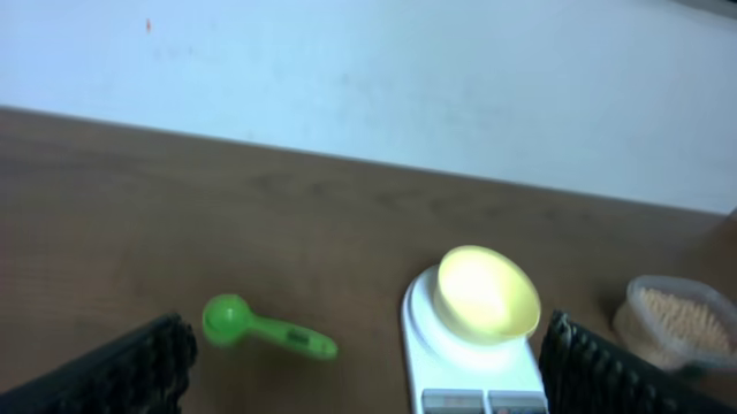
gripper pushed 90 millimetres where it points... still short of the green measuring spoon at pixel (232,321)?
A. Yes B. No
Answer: A
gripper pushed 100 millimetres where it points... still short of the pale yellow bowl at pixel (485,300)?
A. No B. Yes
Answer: B
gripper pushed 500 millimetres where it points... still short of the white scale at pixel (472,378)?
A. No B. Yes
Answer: A
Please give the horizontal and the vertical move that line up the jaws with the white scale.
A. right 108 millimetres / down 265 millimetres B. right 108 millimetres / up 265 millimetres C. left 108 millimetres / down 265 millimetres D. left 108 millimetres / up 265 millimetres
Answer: A
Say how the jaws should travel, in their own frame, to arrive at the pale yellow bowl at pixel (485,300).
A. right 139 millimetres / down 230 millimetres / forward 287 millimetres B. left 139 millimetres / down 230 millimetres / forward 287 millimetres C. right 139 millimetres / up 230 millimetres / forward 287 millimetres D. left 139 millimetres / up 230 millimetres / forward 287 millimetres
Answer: A
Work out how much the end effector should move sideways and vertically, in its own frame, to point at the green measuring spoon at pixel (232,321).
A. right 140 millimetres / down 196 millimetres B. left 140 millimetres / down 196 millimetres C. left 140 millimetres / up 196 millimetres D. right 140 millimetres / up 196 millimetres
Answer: B
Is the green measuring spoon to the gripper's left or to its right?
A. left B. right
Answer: A
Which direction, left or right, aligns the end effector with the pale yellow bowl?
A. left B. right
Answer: B
